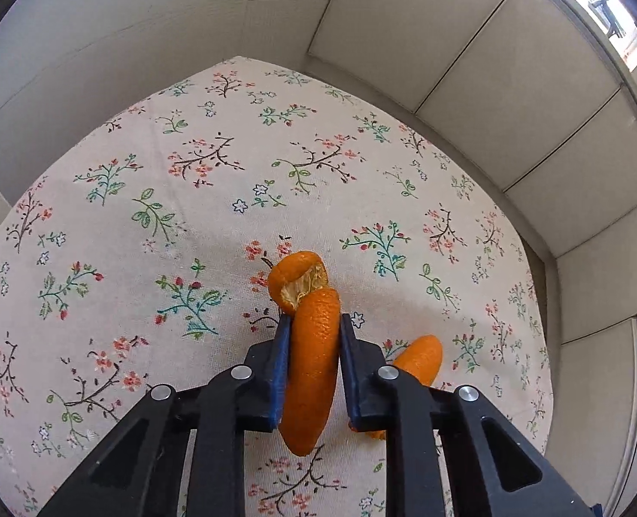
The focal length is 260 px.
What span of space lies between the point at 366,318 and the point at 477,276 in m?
0.128

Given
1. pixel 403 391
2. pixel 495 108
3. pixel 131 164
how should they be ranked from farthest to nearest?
pixel 495 108 → pixel 131 164 → pixel 403 391

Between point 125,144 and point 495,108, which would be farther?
point 495,108

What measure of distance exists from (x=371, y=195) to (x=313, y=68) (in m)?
0.799

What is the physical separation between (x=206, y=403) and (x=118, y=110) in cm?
43.2

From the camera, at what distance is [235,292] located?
140mm

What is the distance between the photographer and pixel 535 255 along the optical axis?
0.815 m

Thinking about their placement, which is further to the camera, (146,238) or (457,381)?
(457,381)

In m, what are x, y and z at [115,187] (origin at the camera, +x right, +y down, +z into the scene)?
(-0.136, -0.048, 0.134)

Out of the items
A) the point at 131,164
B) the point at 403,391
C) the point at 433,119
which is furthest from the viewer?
the point at 433,119

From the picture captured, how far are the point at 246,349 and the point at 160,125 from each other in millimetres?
186

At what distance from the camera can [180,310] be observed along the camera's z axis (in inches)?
4.96

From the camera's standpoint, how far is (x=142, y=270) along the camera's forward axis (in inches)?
4.92

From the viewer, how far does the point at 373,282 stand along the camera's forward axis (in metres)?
0.166

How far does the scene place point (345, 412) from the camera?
134mm

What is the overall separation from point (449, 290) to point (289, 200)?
13.8 centimetres

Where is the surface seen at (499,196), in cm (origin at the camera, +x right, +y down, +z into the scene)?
(63.4, -21.8, 75.3)

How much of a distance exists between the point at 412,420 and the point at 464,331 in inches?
6.08

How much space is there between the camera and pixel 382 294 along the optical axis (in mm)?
165

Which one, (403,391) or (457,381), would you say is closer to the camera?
(403,391)

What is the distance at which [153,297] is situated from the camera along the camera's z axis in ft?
0.402

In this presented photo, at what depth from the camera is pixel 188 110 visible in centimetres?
18.4

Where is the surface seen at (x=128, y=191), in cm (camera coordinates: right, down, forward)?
(-12.4, -4.4, 13.6)
